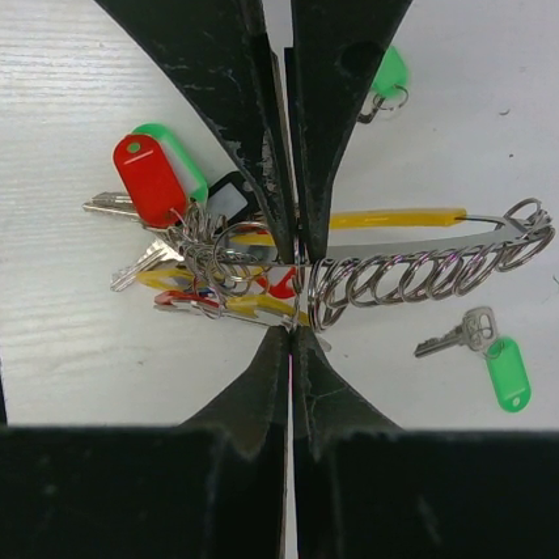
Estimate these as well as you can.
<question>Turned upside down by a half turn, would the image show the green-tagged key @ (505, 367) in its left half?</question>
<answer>yes</answer>
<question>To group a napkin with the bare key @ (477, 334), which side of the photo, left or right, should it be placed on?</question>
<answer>right</answer>
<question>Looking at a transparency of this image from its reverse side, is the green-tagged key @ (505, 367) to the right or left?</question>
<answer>left</answer>
